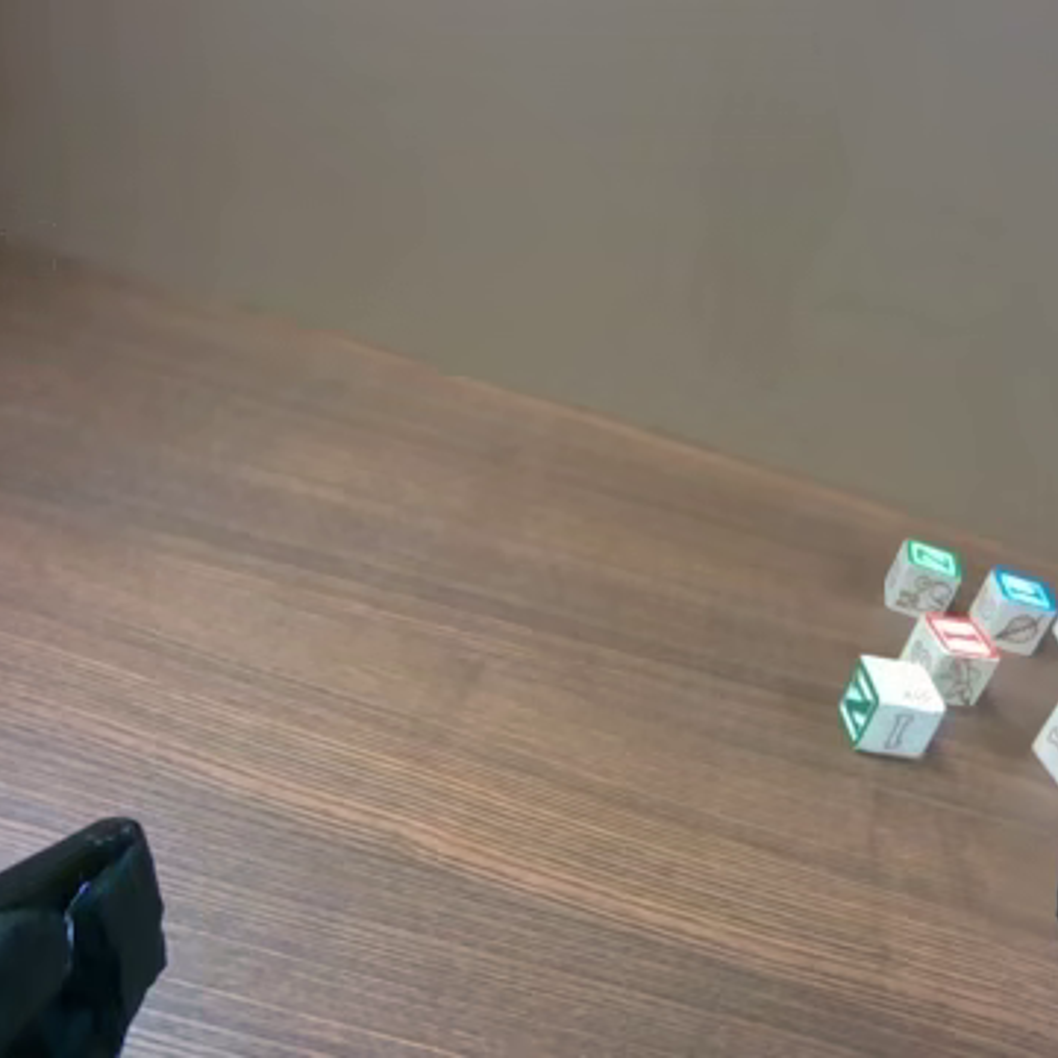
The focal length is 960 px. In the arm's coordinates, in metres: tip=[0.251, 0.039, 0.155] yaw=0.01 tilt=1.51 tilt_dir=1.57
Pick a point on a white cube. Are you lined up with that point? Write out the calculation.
White cube: at (891, 700)
Where the gripper would land if it went straight down: below the picture
Gap right in the picture ≈ 0.148 m
Gap up in the picture ≈ 0.239 m
Picture right, in the arm's axes = (cos(yaw), sin(yaw)) = (cos(0.01), sin(0.01)) = (1.000, 0.010)
Picture up, in the arm's axes = (-sin(yaw), cos(yaw)) = (-0.010, 1.000)
Move = gap right · picture right + gap up · picture up = 0.148 · (1.000, 0.010) + 0.239 · (-0.010, 1.000) = (0.146, 0.240) m
Goal = tip + move = (0.251, 0.039) + (0.146, 0.240) = (0.397, 0.279) m
Distance to move = √(0.146² + 0.240²) = 0.281 m
Lined up (within 0.02 m)? 0.281 ≥ 0.02, so no
